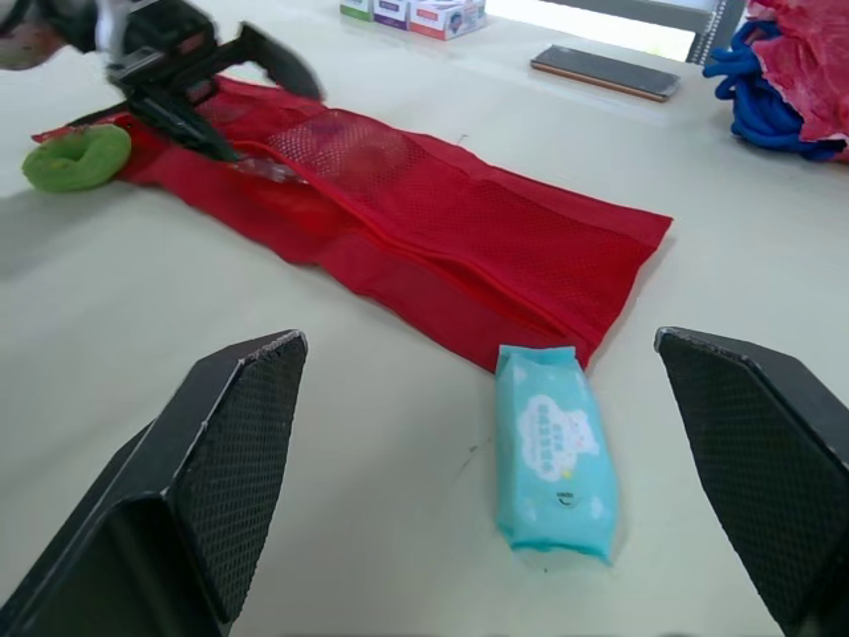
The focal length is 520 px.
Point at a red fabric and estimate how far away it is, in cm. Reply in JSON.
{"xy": [487, 258], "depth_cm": 32.5}
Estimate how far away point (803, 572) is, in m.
0.06
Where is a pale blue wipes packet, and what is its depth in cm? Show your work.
Pixel: (559, 491)
Opposite edges: (498, 454), (608, 454)
Size in pixels = 608 − 498 = 110 px
True size ≈ 4.4 cm
Depth = focal length × true size / size in pixels = 520 × 4.4 / 110 = 20.8 cm
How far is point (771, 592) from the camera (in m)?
0.07
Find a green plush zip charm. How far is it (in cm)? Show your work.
Pixel: (81, 159)
Opposite edges: (72, 131), (83, 189)
Size in pixels = √((83 − 72)² + (189 − 131)²) = 59 px
True size ≈ 4.4 cm
Depth = focal length × true size / size in pixels = 520 × 4.4 / 59 = 38.8 cm
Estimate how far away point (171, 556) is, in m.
0.06
